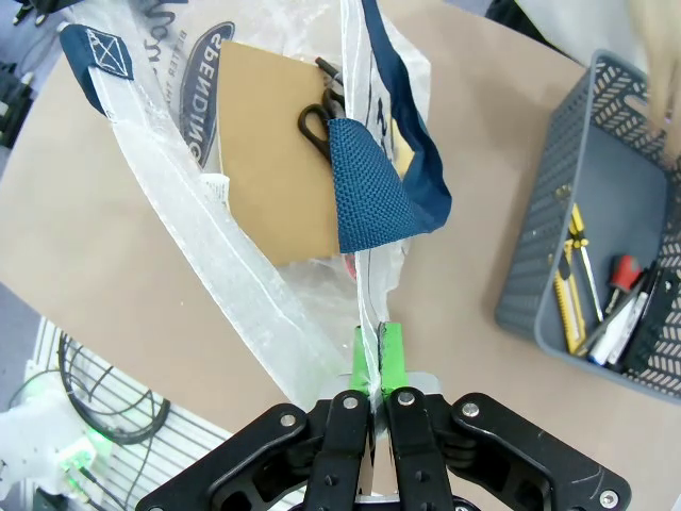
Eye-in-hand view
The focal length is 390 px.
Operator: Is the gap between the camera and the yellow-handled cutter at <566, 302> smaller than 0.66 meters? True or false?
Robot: true
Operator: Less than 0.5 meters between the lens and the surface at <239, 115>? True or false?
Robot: true
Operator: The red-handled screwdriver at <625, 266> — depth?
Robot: It's roughly 0.357 meters from the lens.
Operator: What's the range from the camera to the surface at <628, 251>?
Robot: Somewhere near 0.382 meters.
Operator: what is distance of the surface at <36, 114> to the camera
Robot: Close to 0.446 meters.
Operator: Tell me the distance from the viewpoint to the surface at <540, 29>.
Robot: Roughly 0.392 meters from the viewpoint.
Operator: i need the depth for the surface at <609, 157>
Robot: Roughly 0.387 meters from the viewpoint.
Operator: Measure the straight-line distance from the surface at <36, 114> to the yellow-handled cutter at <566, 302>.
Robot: That's roughly 0.796 meters.
